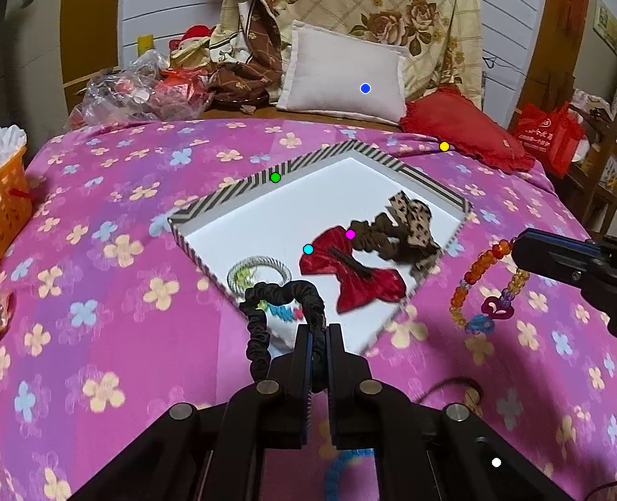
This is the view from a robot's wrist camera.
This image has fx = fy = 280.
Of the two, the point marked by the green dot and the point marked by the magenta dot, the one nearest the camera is the point marked by the magenta dot.
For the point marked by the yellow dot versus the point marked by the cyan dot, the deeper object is the point marked by the yellow dot.
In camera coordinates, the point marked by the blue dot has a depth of twenty-nine inches.
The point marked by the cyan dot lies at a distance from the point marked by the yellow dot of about twenty inches.
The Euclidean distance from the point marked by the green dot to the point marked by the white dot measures fourteen inches.
